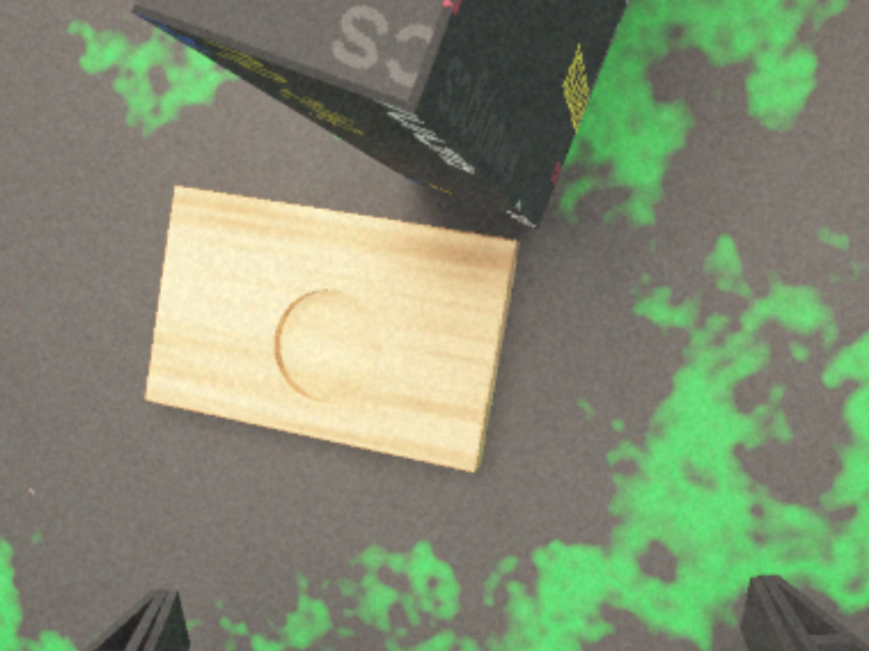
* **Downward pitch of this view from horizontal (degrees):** 77
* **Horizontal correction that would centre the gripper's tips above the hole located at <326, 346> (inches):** 2.4
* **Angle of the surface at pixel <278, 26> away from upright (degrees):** 90
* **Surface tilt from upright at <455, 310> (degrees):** 90
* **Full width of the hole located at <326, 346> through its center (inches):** 1.1
